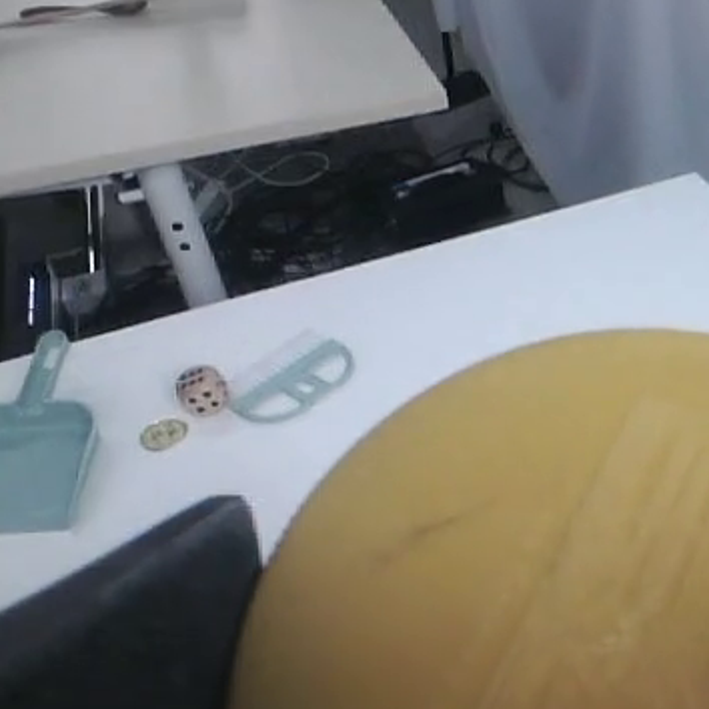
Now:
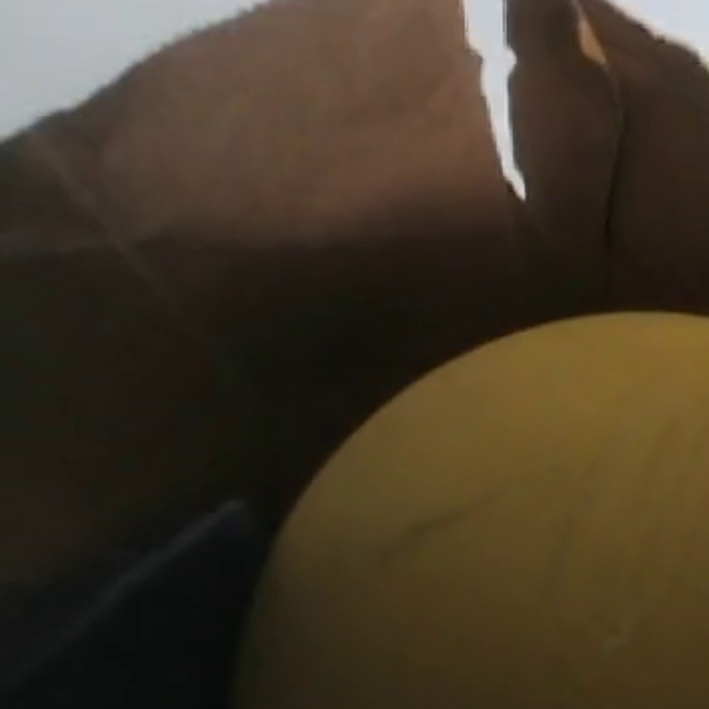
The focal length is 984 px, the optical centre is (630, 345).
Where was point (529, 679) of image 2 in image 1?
on the gripper
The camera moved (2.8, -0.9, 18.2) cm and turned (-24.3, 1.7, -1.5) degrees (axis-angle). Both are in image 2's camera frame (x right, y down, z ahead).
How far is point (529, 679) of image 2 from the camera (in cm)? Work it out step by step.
Same point in image 1: it moves with the camera, so can't triangulate
Depth by eye ~ 7.9 cm
